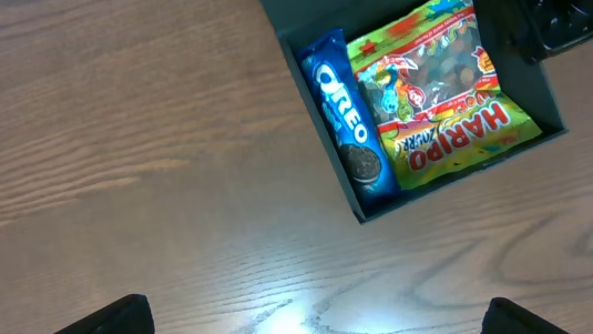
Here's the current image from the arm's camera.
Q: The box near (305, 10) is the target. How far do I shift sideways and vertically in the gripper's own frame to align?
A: 0.8 centimetres to the left / 7.3 centimetres up.
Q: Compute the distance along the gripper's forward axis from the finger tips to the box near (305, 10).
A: About 27.7 centimetres.
